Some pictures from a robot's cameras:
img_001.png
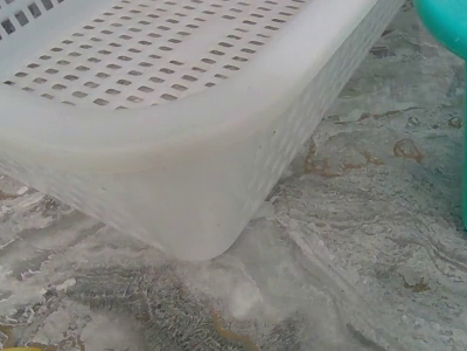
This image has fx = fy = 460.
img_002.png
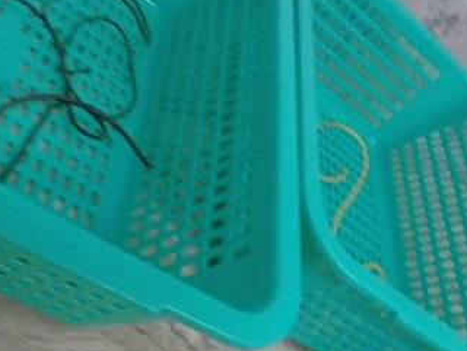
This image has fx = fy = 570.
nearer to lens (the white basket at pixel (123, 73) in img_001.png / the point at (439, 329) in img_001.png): the point at (439, 329) in img_001.png
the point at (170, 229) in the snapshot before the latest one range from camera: 0.155m
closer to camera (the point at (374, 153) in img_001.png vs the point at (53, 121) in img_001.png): the point at (53, 121) in img_001.png
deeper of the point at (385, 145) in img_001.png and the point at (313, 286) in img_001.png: the point at (385, 145) in img_001.png
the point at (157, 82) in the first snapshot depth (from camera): 0.269m
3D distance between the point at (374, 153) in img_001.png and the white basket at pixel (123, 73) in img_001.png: 0.151m
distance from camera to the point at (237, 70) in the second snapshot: 0.335m
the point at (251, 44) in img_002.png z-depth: 0.344m
